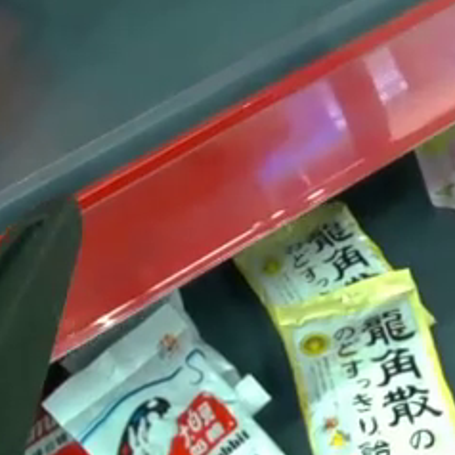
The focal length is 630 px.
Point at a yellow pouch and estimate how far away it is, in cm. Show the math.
Position in the image: (385, 425)
Edge pixels: (301, 405), (437, 367)
Apparent size = √((437 - 301)² + (405 - 367)²) = 141 px
Real size ≈ 12.2 cm
Distance from the camera = focal length · real size / apparent size = 630 · 12.2 / 141 = 54.5 cm
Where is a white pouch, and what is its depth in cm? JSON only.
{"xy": [151, 410], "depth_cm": 55.3}
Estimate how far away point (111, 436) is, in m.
0.55
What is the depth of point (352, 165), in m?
0.21
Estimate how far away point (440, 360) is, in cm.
57.0
